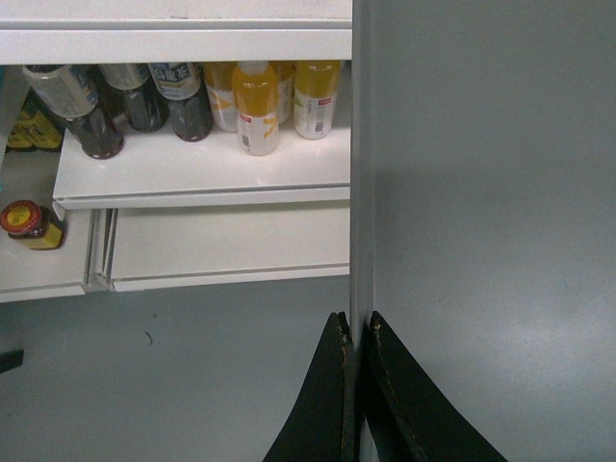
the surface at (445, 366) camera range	4.3 inches
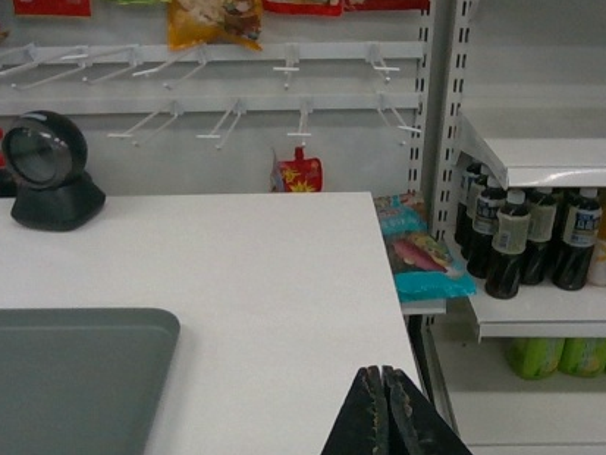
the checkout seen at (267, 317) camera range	21.7 inches
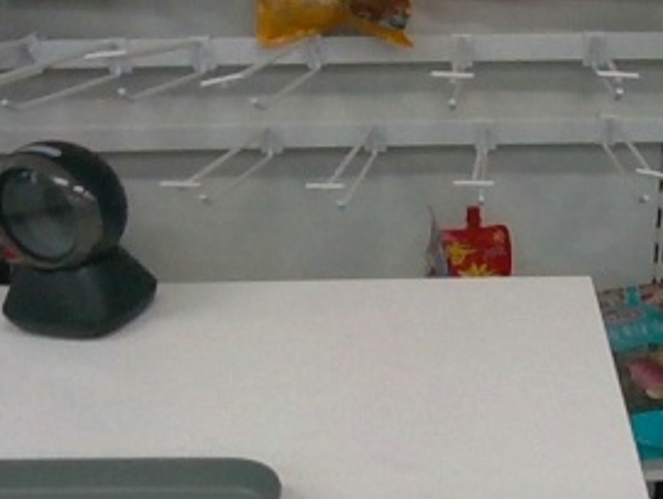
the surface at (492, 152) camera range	47.7 inches
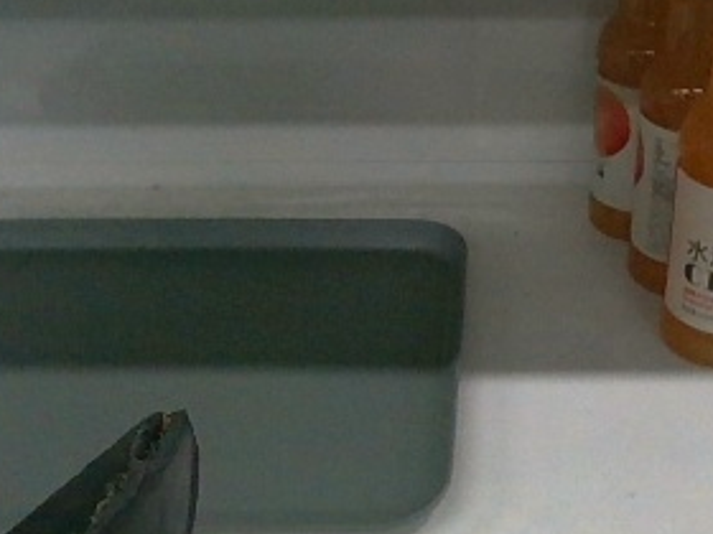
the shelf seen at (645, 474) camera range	17.8 inches
